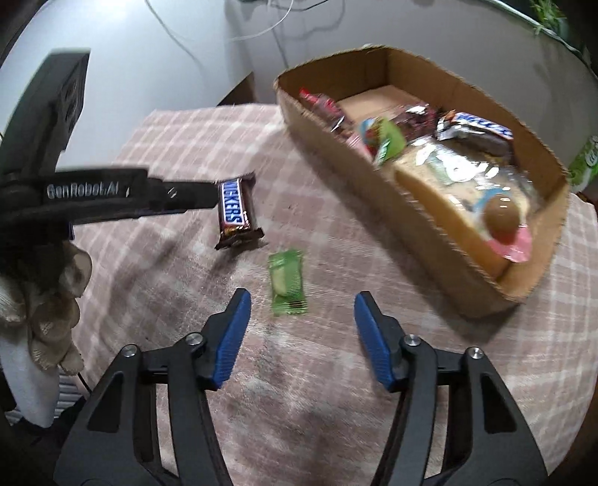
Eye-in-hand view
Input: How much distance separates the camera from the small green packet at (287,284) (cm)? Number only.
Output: 15.9
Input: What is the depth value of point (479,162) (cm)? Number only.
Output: 12.7
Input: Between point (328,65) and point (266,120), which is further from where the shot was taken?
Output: point (266,120)
